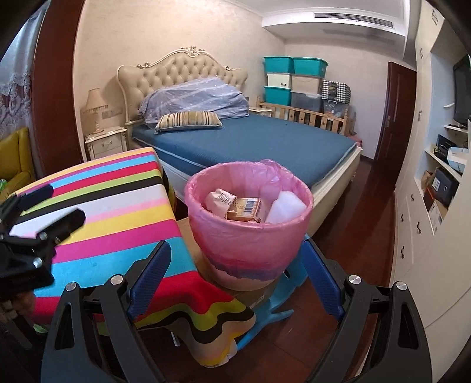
Judging by the image, how wide do you think the pink plastic bag at pixel <252, 250> is?
(1) 37.1 centimeters
(2) 26.2 centimeters
(3) 52.6 centimeters
(4) 18.5 centimeters
4
What's the camera depth reading for the pink plastic bag at pixel <252, 250>?
(1) 43.4 centimeters
(2) 13.1 centimeters
(3) 78.9 centimeters
(4) 23.9 centimeters
4
At what distance from the camera does the bright striped cloth at pixel <120, 193> appear?
(1) 51.6 centimeters
(2) 81.6 centimeters
(3) 129.1 centimeters
(4) 32.6 centimeters
4
What's the spatial distance between the nightstand at pixel <110, 141> and the bright striped cloth at pixel <120, 193>?
(1) 154.6 centimeters
(2) 99.0 centimeters
1
